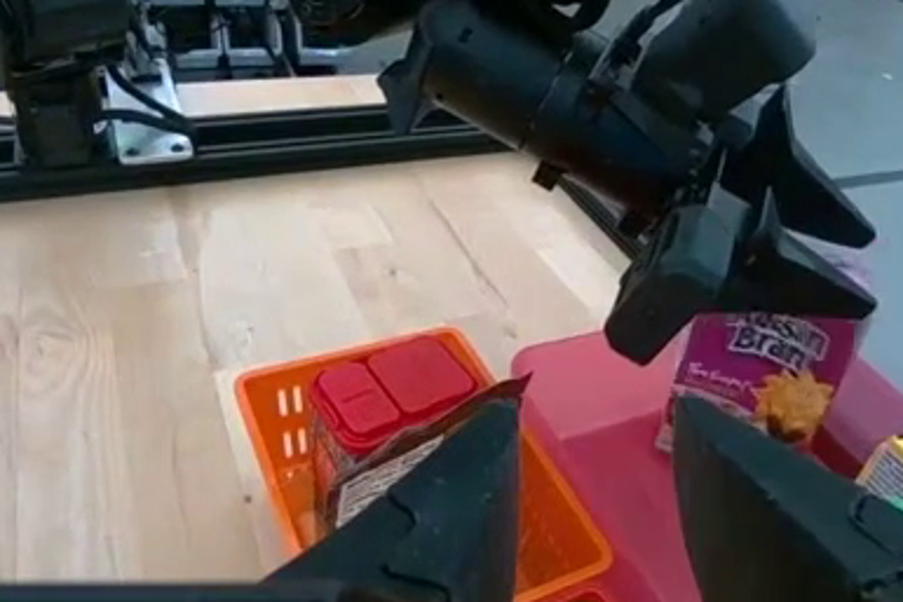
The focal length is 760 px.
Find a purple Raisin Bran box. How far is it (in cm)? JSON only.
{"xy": [763, 364], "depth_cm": 35.6}
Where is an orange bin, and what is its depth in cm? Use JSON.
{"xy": [566, 549], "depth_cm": 31.0}
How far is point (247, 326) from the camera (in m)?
0.45
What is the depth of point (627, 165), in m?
0.29
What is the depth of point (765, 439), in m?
0.09
